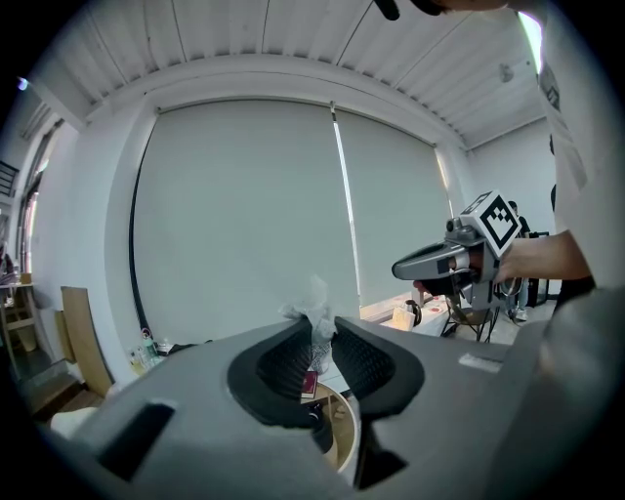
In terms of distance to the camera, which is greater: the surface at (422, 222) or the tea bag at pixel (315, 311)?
The surface at (422, 222)
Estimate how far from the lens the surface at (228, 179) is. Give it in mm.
894 millimetres
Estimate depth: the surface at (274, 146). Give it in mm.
987 millimetres
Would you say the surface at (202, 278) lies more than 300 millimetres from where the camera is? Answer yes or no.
Yes
